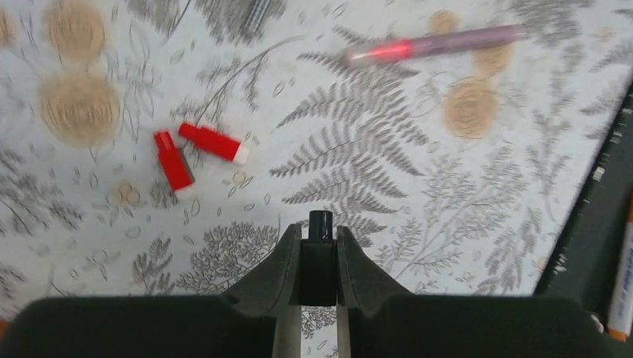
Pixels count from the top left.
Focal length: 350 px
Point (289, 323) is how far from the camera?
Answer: Roughly 75 mm.
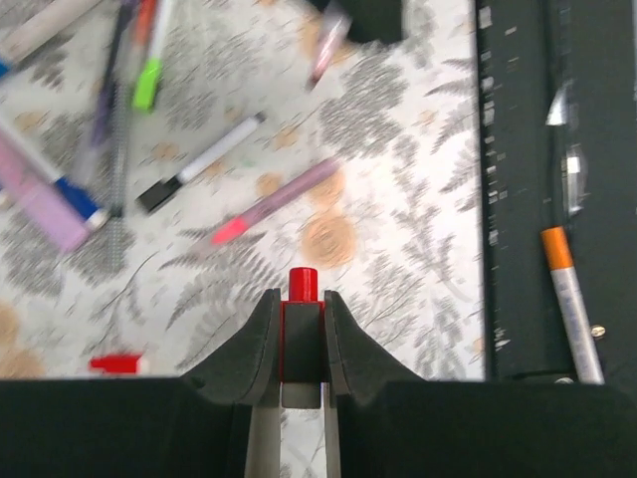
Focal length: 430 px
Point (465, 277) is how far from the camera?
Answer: Roughly 318 mm.
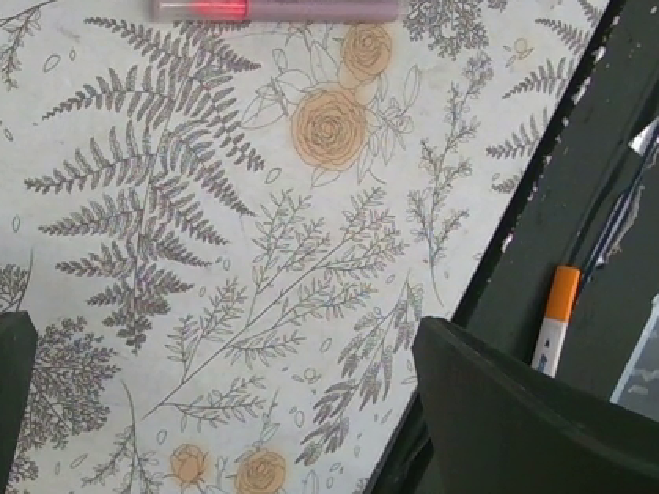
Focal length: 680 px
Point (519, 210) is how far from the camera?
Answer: Roughly 383 mm.
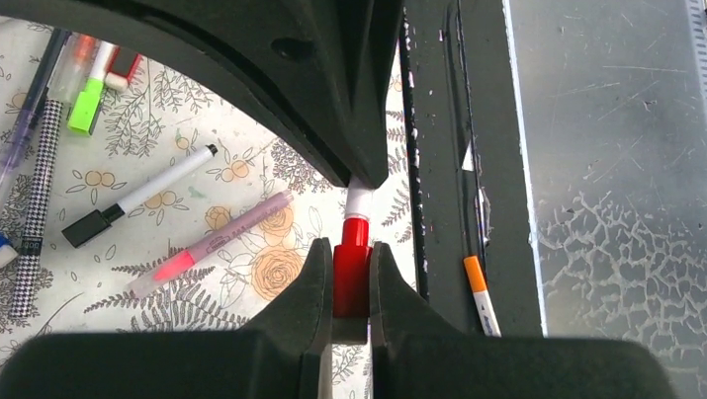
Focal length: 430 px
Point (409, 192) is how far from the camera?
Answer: Roughly 365 mm.
